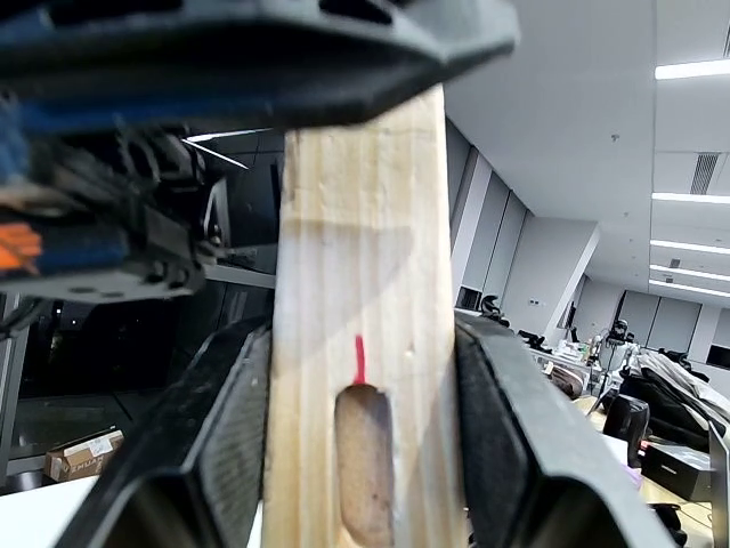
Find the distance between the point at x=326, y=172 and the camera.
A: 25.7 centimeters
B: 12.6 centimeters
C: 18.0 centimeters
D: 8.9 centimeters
D
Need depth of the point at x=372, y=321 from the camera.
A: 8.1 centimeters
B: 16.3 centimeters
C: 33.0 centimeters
A
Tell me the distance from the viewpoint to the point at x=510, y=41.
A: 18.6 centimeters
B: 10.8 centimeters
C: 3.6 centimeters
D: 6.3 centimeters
D
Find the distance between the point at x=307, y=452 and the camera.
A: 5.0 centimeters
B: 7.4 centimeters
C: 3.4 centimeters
B
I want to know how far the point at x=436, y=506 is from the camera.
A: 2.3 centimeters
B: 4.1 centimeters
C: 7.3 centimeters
C
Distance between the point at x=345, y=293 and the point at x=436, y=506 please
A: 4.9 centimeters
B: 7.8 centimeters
A
